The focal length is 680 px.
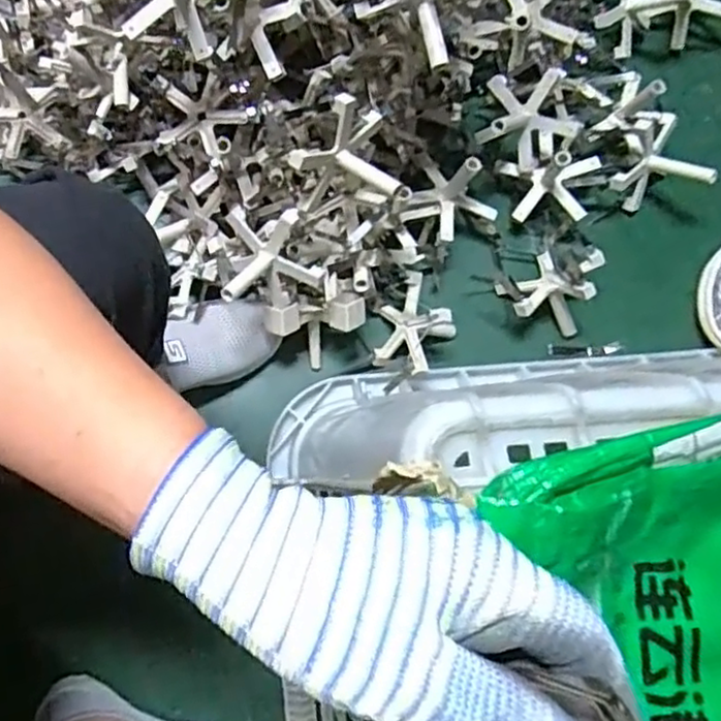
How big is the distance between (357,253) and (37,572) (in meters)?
0.458

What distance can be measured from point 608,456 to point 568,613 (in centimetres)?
12.7

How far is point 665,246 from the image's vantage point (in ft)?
2.799

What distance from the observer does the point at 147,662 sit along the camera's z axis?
0.689 m

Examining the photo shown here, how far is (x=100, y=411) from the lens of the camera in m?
0.224

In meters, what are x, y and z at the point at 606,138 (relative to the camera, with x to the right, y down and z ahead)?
(0.272, -0.257, 0.809)

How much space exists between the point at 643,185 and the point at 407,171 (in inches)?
10.45

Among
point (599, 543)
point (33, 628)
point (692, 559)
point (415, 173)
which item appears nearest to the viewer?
point (599, 543)

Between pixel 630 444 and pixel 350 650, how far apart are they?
0.610 feet

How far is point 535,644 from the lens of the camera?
224 millimetres

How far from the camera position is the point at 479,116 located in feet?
2.655

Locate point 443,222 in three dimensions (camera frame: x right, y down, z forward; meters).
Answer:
(0.085, -0.154, 0.754)

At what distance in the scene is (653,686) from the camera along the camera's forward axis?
0.364 meters

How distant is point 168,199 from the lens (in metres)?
0.698

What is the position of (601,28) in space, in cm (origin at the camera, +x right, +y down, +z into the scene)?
(27.5, -39.2, 81.5)

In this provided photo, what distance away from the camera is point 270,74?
585mm

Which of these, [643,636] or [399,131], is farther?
[399,131]

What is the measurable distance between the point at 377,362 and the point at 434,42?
337 millimetres

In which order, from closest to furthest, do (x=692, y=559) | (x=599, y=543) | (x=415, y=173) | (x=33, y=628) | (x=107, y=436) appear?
(x=107, y=436) → (x=599, y=543) → (x=692, y=559) → (x=33, y=628) → (x=415, y=173)

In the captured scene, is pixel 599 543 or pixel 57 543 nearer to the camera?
pixel 599 543

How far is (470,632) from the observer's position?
0.227 metres

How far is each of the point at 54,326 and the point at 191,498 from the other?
0.081 metres
